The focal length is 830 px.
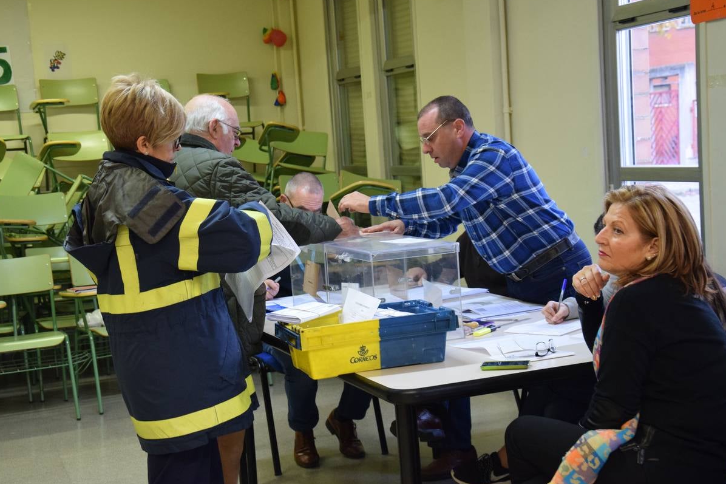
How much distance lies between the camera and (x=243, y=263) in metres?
2.04

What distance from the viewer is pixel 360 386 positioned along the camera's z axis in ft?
7.49

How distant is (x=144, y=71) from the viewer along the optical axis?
829 cm

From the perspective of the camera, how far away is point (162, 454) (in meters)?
2.13

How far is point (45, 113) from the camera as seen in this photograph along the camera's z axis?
7819 mm

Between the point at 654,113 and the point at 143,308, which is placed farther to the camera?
the point at 654,113

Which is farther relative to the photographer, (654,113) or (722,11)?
(654,113)

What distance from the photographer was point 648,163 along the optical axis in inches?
170

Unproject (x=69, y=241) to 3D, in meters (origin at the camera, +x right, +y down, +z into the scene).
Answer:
(-0.77, 0.00, 2.18)

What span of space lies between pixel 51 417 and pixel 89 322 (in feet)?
2.16

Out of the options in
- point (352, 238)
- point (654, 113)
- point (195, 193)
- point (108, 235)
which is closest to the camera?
point (108, 235)

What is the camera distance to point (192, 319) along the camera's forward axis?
2.09 m

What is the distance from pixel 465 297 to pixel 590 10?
201cm

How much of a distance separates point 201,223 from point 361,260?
2.98 feet

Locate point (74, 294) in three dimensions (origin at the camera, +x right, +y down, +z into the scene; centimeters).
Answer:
(-176, 32, 503)

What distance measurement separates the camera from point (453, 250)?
2741 millimetres

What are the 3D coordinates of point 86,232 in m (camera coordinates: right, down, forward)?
(-0.70, -0.02, 2.11)

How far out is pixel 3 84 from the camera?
25.5 feet

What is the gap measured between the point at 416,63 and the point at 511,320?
3.83m

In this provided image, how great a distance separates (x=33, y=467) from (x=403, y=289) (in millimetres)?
2346

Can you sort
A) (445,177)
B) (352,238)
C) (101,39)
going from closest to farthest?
(352,238)
(445,177)
(101,39)

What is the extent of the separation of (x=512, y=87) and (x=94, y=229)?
3622mm

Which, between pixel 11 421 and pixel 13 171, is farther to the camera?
pixel 13 171
